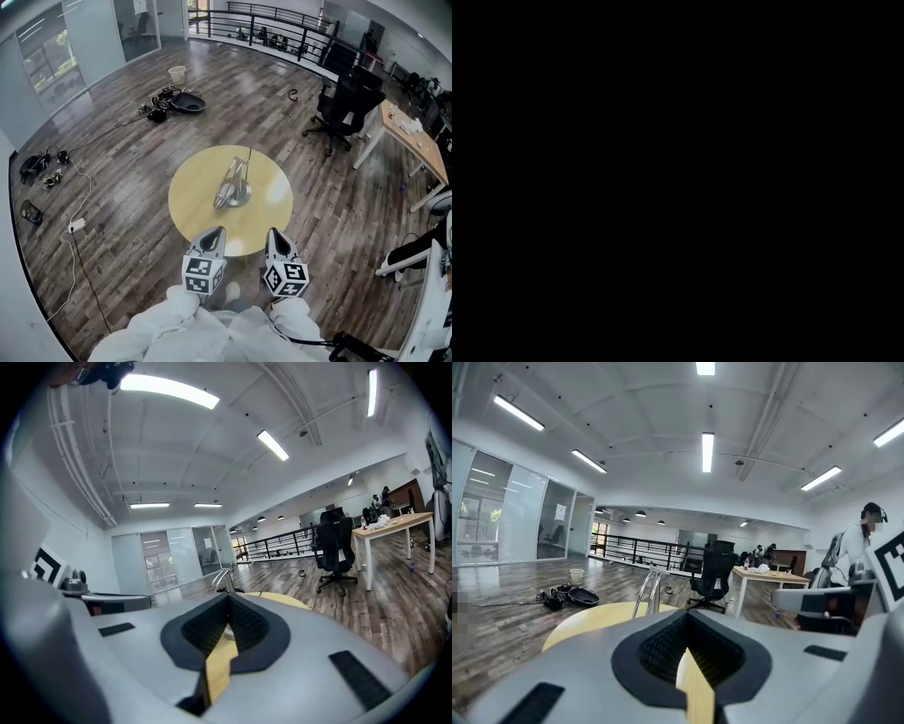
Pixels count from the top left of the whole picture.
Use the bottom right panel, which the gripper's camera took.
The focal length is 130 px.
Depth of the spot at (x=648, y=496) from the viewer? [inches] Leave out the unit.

170.4

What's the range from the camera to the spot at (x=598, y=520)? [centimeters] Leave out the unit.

528.8

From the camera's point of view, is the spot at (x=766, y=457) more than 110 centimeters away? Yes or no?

Yes.

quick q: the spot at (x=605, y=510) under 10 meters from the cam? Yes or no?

Yes.

